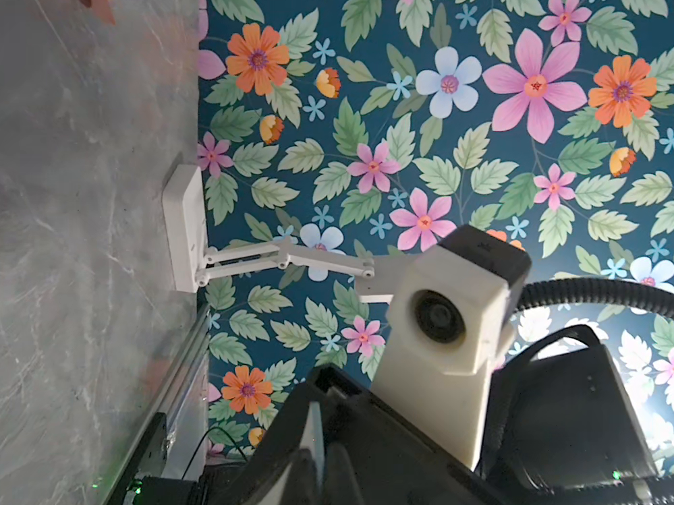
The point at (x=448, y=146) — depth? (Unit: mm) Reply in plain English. Along the camera's viewing axis, the point at (x=448, y=146) is 647mm out.
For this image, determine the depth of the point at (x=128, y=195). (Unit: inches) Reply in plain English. From where the picture was taken, the point at (x=128, y=195) is about 15.5in away.
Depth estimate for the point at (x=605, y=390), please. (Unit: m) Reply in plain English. The range from the camera to the point at (x=605, y=390) is 0.206m.
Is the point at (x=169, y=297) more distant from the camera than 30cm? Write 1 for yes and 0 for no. 1
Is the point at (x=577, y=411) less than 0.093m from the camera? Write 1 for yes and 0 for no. 0
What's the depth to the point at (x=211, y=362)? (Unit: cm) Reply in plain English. The camera sees the point at (x=211, y=362) at a depth of 77.9cm.
